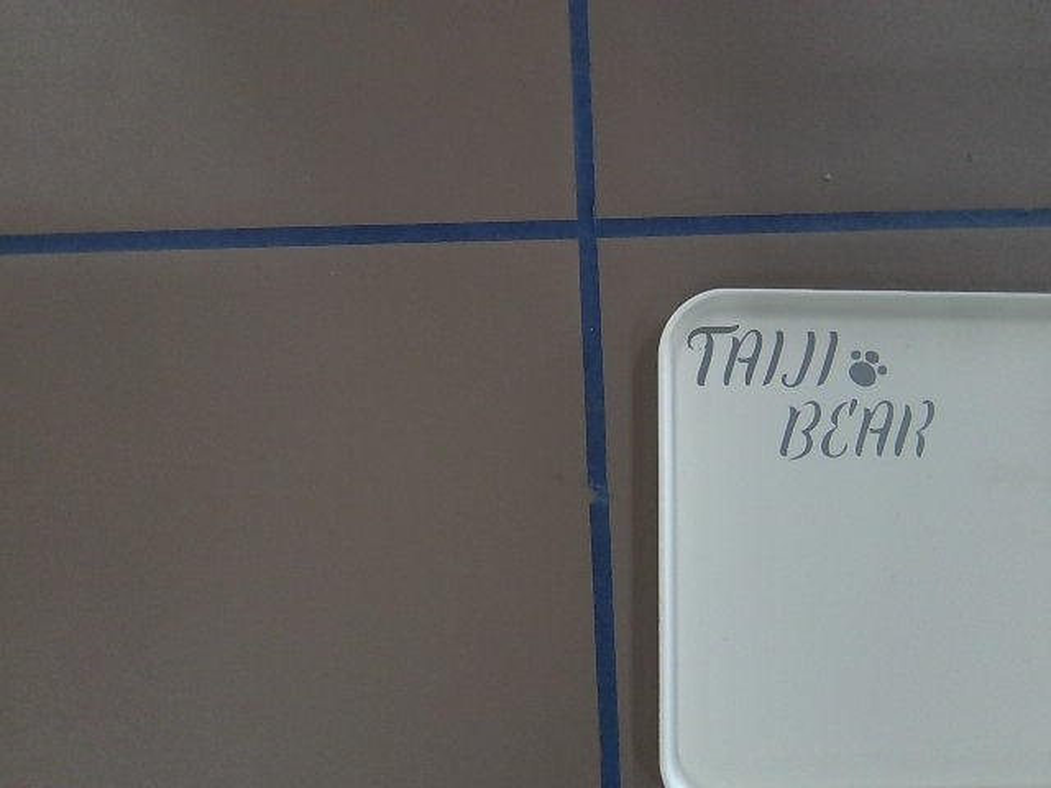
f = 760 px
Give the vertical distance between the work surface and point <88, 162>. It's 0.000 meters up.
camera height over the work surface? It's 0.390 meters up.
